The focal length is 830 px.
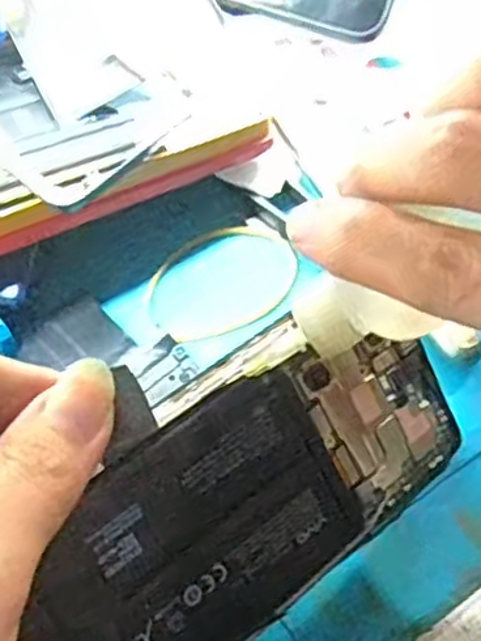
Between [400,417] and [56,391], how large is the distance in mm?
111

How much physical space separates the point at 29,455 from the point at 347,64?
0.811 ft

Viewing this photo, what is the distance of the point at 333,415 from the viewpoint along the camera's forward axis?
0.808ft

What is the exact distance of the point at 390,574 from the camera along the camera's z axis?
255 millimetres

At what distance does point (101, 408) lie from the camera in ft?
0.680

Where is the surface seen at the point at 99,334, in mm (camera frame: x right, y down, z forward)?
(-50, 5, 296)

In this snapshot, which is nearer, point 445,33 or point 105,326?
point 105,326

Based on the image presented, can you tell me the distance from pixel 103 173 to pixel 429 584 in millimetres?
171

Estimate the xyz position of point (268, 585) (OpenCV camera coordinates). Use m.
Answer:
(0.008, 0.074, 0.229)

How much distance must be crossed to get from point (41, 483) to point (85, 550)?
0.031 m

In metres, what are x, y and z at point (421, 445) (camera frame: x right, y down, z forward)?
(0.058, 0.040, 0.263)

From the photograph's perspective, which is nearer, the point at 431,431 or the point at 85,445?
the point at 85,445

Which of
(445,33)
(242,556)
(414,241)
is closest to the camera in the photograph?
(414,241)

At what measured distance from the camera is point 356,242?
7.45 inches

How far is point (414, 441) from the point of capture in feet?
0.858

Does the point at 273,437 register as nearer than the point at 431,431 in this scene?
Yes

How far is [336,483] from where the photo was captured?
244 mm

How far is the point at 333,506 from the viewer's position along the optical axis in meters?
0.243

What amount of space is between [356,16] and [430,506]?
0.210 metres

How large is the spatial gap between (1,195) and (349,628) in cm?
18.2

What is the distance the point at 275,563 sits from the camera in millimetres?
231

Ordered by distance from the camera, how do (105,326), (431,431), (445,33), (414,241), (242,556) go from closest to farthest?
(414,241) < (242,556) < (431,431) < (105,326) < (445,33)

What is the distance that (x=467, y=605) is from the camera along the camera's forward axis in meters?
0.251
